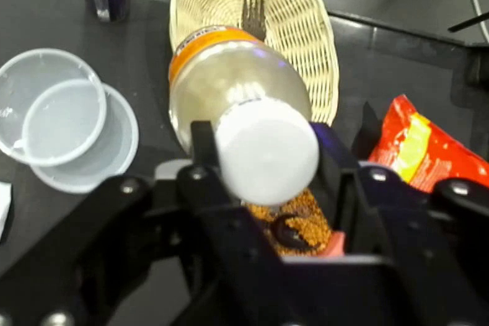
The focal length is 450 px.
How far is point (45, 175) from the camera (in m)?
0.467
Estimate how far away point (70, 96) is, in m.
0.479
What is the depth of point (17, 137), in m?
0.468
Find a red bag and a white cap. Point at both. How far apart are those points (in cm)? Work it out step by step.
Red bag: pixel (417, 150), depth ≈ 45.9 cm
White cap: pixel (266, 139), depth ≈ 15.3 cm
Offset across the image ≈ 21.4 cm
Depth offset = 45.9 − 15.3 = 30.6 cm
Straight-line distance = √(offset across the image² + depth offset²) = √(21.4² + 30.6²) = 37.3 cm
